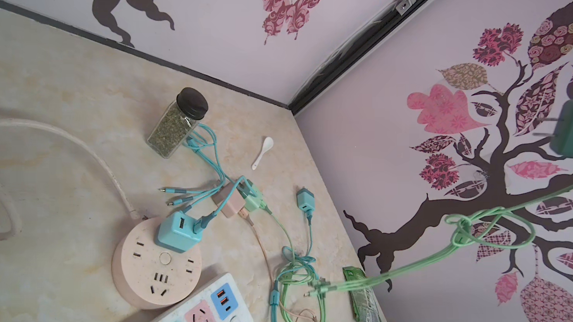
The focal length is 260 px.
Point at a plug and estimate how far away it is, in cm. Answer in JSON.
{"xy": [178, 235], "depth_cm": 29.3}
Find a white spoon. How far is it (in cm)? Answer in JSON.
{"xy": [269, 141], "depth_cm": 65.0}
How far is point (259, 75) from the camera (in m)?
0.73
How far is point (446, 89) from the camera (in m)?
0.66
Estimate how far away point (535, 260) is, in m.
0.57
